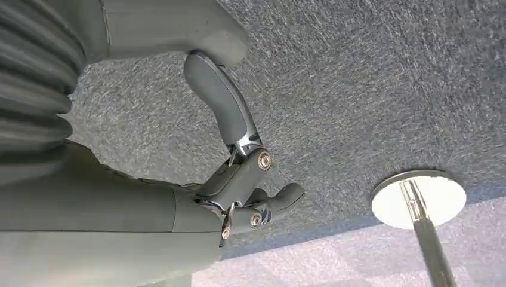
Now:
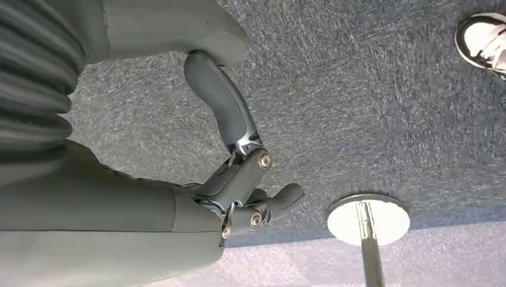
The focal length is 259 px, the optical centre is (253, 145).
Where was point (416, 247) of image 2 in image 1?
[477, 223]
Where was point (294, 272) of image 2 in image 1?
[343, 267]
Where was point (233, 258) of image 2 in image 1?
[278, 258]
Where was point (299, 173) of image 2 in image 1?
[333, 159]
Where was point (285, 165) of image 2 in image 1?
[317, 154]
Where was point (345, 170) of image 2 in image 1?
[383, 149]
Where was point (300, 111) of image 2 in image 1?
[324, 93]
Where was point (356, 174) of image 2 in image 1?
[395, 151]
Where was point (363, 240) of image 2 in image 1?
[415, 223]
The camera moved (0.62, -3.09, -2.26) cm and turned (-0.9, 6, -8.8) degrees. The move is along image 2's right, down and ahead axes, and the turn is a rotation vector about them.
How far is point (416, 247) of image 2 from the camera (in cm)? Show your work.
Same point in image 1: (477, 223)
Lens distortion: small
With the camera's turn undone = (477, 223) rotated by (0.9, -6, 8.8) degrees = (420, 242)
Shift in y = 242 - 247 = -5 px, too small to triangulate
Estimated depth ~ 109.6 cm
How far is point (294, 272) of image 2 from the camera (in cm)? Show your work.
Same point in image 1: (343, 267)
Lens distortion: small
With the camera's turn undone = (343, 267) rotated by (0.9, -6, 8.8) degrees = (295, 269)
Shift in y = 269 - 272 = -3 px, too small to triangulate
Estimated depth ~ 144.7 cm
